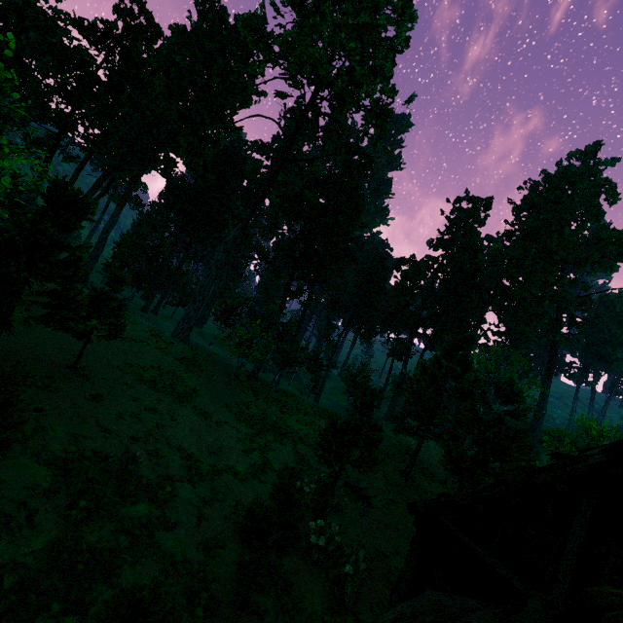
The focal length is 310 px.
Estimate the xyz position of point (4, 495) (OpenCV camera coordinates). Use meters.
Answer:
(-8.03, 4.83, 8.15)

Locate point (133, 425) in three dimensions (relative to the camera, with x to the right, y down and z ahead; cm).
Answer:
(-827, 532, 1450)

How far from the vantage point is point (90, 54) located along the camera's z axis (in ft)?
79.3

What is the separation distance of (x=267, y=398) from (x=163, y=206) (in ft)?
94.0

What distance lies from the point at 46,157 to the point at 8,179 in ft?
49.5

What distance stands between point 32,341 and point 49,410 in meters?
9.44

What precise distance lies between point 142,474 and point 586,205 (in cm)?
6706

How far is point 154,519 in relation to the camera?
9.48 metres

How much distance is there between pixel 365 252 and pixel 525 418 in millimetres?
53699

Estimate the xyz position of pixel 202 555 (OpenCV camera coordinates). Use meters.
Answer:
(-3.16, 7.10, 9.07)

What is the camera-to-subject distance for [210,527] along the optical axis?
10359 millimetres

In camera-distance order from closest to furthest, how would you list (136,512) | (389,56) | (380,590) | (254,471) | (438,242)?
(136,512), (380,590), (254,471), (389,56), (438,242)

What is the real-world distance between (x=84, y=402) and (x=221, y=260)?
68.3 feet

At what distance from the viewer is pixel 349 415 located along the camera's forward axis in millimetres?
14523

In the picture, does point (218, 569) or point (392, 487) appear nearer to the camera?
point (218, 569)

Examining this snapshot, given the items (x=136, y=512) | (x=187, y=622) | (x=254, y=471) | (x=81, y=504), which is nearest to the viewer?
(x=187, y=622)

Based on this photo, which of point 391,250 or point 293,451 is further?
point 391,250

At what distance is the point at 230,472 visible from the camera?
1427cm

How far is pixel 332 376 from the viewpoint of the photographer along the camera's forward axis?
62.8m

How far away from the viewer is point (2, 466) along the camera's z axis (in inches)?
356

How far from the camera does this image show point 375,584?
10.8 meters

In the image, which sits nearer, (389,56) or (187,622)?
(187,622)

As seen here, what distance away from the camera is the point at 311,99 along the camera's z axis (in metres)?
35.2
